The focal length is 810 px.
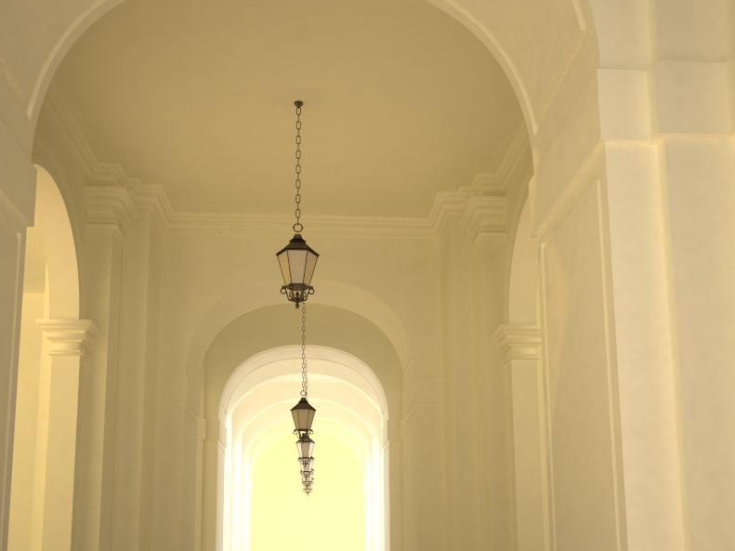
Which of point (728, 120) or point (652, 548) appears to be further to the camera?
point (728, 120)

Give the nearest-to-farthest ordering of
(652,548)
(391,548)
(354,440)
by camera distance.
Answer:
(652,548) → (391,548) → (354,440)

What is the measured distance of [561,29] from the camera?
17.9ft

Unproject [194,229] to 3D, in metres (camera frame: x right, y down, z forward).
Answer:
(-2.76, -0.70, 13.37)

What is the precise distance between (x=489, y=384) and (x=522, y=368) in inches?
21.3

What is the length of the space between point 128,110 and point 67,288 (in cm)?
236

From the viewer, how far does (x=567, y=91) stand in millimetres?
5458

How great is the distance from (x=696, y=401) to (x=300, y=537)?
35363mm

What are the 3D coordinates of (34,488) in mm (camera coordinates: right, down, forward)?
(-4306, 2727, 10274)

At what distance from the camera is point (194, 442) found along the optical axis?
1346cm

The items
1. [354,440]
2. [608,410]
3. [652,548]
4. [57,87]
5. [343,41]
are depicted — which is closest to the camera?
[652,548]

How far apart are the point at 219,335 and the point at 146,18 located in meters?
9.58

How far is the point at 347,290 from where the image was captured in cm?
1365

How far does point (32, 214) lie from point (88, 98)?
15.5ft

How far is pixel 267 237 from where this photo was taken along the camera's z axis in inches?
531

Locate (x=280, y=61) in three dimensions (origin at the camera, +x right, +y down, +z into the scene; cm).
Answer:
(-95, -230, 946)

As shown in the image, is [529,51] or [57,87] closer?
[529,51]

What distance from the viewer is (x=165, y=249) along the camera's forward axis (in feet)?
43.6

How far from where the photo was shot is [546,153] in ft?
18.9

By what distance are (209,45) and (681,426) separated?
6795 millimetres

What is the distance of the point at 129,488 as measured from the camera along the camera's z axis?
11.1m

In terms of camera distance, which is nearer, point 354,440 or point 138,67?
point 138,67

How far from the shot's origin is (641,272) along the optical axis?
4495 millimetres
